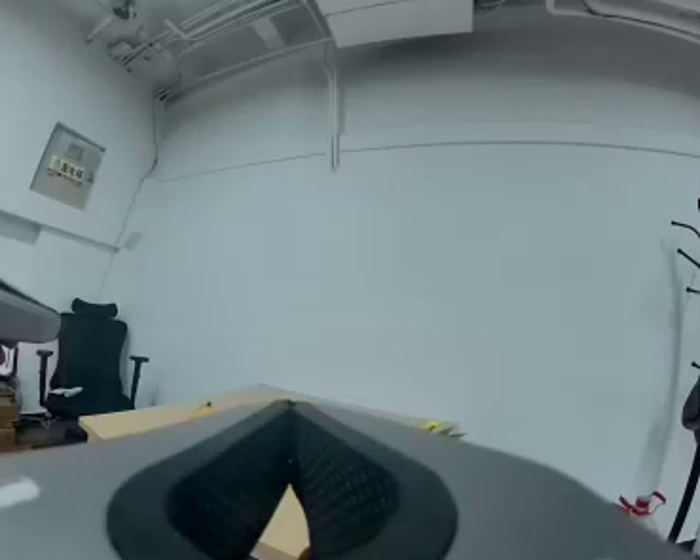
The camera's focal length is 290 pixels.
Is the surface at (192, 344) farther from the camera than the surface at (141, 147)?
no
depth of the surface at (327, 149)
163 centimeters
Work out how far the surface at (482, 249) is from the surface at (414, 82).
111 centimeters
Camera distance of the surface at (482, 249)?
130 centimeters
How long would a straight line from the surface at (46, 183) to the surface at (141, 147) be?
96 centimeters
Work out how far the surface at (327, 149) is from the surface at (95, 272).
210 centimeters
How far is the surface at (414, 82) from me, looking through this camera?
156 centimeters
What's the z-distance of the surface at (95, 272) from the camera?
179 centimeters
